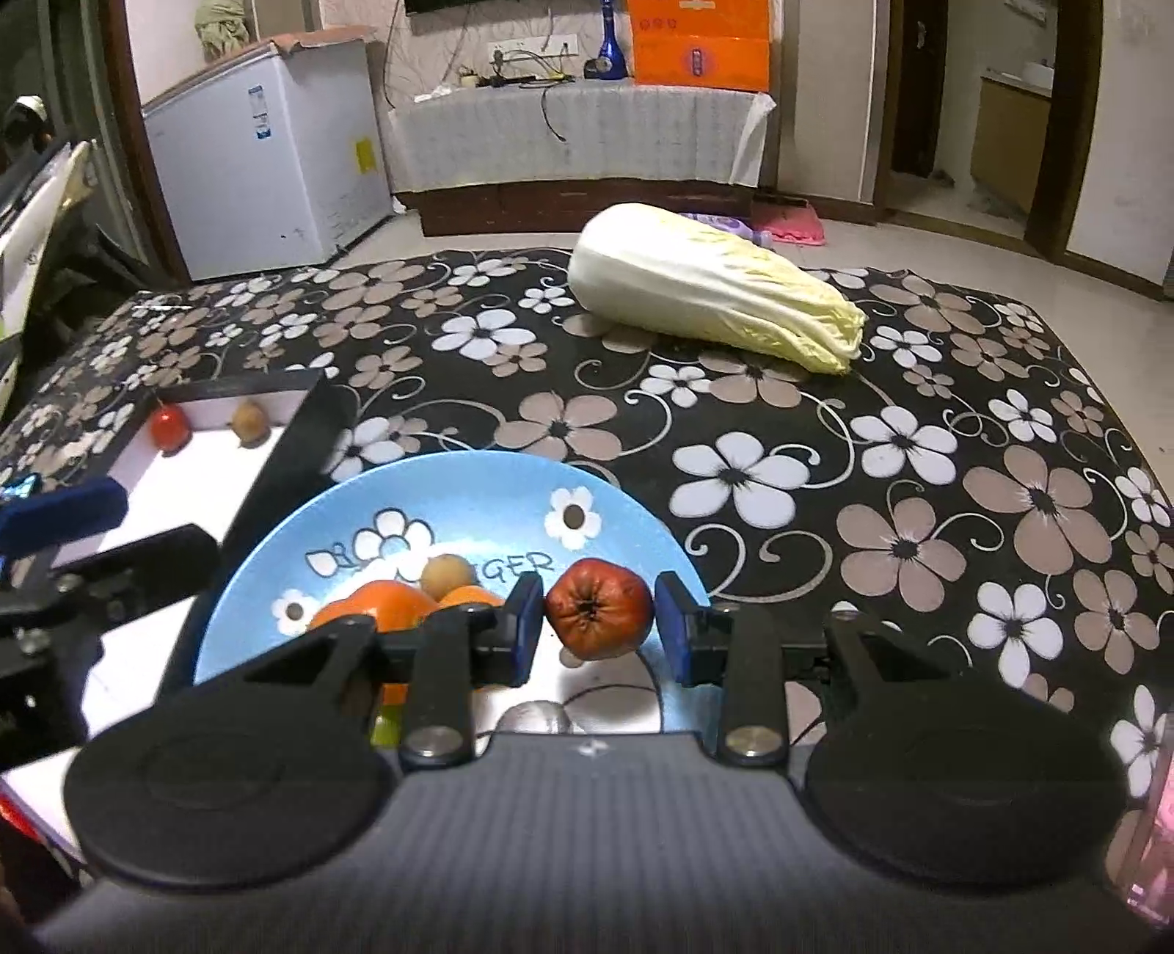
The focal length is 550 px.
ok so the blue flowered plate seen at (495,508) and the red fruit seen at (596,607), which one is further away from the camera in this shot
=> The blue flowered plate.
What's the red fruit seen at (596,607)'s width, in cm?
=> Around 2.7 cm.
